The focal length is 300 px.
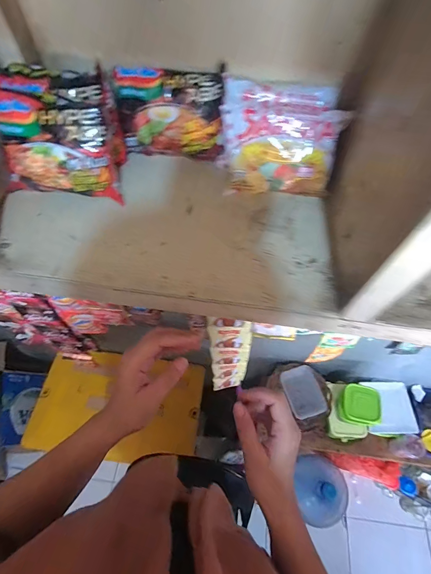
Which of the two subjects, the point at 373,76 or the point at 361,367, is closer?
the point at 373,76

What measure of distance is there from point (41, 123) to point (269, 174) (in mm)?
252

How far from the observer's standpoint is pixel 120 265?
33.0cm

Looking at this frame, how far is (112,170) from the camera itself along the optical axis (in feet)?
1.144

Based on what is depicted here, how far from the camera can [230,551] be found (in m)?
0.274

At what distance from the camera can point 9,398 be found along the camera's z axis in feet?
4.463

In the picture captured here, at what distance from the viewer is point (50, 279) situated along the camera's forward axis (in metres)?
0.319

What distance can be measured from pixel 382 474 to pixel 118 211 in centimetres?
159.7

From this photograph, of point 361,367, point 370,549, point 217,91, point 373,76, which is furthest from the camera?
point 370,549

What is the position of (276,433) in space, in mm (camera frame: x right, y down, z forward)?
(65, 155, 321)

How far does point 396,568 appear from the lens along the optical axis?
1.426 m

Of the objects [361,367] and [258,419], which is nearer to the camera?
[258,419]

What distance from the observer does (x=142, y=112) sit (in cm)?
36.6

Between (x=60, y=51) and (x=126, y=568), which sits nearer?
(x=126, y=568)

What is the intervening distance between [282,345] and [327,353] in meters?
0.518

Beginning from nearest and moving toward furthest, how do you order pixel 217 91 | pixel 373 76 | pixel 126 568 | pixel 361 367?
pixel 126 568, pixel 373 76, pixel 217 91, pixel 361 367

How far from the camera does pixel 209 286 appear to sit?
0.319 meters

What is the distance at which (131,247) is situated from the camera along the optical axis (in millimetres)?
338

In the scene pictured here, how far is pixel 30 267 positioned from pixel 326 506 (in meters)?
1.440

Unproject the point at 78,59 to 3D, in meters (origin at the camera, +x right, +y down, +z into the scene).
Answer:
(-0.159, -0.263, 0.353)

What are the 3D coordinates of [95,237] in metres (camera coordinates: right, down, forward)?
(-0.134, -0.055, 0.341)

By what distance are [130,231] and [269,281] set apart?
0.549ft

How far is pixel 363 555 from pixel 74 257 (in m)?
1.903
